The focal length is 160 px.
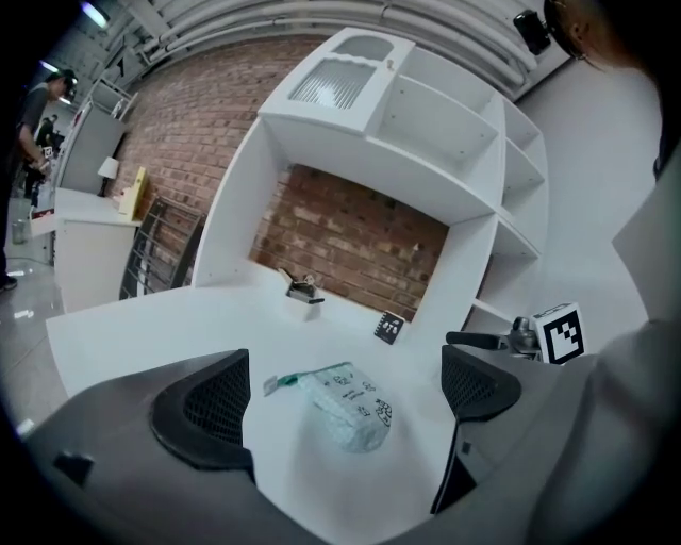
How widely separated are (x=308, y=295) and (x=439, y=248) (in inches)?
23.21

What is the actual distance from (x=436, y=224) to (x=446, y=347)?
2.269ft

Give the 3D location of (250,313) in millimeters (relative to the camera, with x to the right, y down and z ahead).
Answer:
(-245, 113, 378)

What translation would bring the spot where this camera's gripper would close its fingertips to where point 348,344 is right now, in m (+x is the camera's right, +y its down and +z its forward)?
(0.003, 0.157, 0.323)

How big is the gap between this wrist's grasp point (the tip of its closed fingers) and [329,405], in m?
0.146

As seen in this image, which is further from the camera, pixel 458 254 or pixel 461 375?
pixel 458 254

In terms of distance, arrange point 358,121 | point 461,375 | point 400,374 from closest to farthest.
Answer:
1. point 461,375
2. point 358,121
3. point 400,374

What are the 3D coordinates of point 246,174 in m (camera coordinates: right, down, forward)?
(-0.279, -0.275, 0.377)

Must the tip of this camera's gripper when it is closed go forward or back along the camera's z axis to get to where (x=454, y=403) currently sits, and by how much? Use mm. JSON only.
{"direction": "back", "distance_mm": 36}

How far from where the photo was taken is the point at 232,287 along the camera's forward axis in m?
0.456

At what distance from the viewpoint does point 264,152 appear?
1.307 feet

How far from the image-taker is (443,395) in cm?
31.5

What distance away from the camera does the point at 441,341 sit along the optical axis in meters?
0.392

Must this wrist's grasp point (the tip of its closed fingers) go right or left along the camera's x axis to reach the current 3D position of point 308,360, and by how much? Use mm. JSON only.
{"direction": "left", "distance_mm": 84}

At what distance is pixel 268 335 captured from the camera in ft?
1.074

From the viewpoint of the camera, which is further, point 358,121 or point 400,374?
point 400,374

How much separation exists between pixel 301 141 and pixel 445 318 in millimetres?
673

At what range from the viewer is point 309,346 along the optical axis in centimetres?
35.3

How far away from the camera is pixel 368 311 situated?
58.2 centimetres

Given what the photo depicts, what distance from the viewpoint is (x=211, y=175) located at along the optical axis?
1.978ft

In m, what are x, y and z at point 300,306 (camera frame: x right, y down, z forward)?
(-0.126, 0.103, 0.449)

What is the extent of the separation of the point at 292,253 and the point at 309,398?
0.541 m

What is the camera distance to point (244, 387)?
85mm

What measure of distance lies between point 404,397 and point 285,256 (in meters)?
0.620

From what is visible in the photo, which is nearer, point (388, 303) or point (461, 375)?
point (461, 375)

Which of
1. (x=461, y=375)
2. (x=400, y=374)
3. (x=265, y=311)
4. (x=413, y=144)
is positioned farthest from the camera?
(x=413, y=144)

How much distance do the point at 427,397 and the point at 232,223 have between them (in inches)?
27.60
